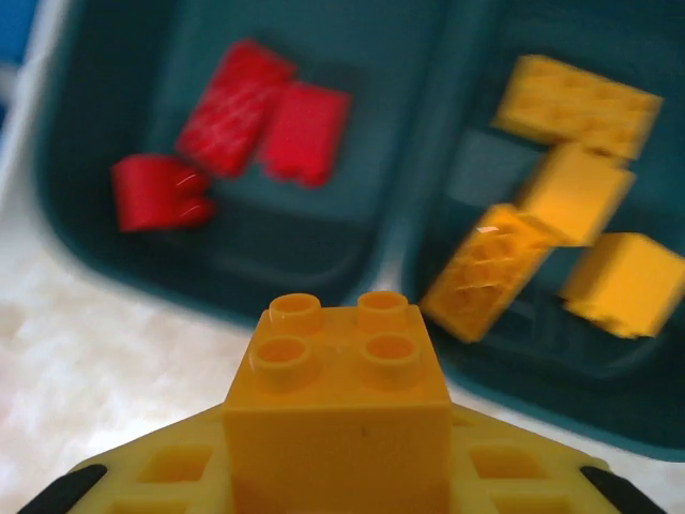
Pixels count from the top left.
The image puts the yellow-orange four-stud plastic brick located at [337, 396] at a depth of six centimetres.
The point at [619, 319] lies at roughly twenty centimetres from the camera.
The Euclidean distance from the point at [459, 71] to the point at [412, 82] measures seven centimetres.
